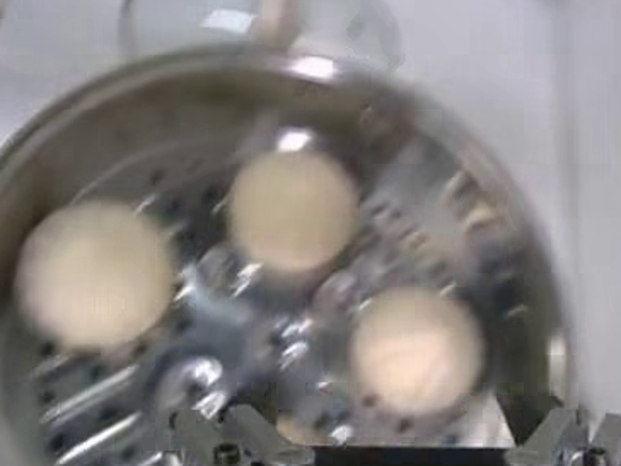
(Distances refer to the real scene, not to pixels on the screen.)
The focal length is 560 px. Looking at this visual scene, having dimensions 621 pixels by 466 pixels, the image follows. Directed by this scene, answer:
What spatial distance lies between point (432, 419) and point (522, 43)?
0.542 metres

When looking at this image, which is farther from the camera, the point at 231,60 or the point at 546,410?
the point at 231,60

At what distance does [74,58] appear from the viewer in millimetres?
555

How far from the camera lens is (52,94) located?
53.5 cm

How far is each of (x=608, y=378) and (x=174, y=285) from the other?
0.394 meters

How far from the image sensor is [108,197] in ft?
1.129

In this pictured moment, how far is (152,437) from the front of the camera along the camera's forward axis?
294mm

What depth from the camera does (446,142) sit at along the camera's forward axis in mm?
324

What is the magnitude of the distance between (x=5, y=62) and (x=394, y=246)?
0.409 m

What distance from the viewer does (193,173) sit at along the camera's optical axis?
361mm

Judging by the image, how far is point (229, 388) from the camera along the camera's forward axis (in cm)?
30.9

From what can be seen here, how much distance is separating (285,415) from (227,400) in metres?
0.033

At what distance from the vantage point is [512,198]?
0.308 metres

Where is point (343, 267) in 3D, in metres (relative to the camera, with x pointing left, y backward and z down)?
(-0.022, -0.349, 0.022)

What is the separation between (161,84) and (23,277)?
0.392 ft

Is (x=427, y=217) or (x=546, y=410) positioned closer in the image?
(x=546, y=410)

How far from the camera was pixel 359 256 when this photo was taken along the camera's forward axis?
0.353 meters

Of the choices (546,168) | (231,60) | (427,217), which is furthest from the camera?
(546,168)

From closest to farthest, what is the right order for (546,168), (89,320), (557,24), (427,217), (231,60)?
(89,320) → (231,60) → (427,217) → (546,168) → (557,24)

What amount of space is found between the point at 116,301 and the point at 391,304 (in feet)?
0.467

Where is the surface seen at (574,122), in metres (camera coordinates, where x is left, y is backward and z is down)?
(-0.310, -0.634, -0.130)

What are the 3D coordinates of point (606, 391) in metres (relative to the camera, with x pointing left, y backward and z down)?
(-0.269, -0.475, 0.144)

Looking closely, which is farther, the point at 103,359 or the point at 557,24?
the point at 557,24
